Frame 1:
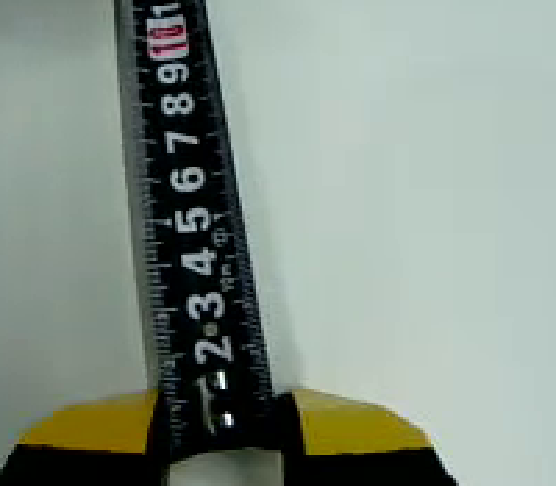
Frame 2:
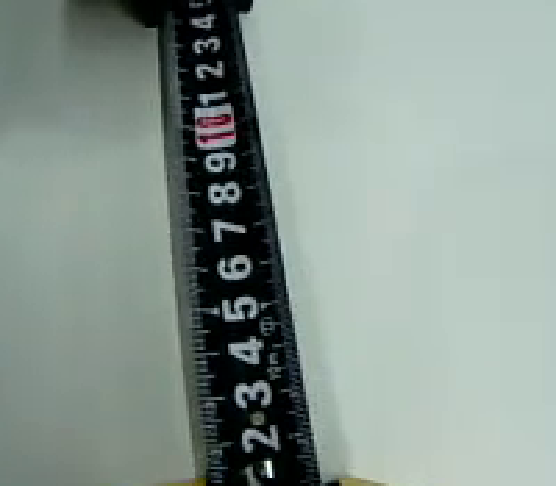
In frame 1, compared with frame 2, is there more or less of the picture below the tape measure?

More.

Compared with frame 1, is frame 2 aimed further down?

No.

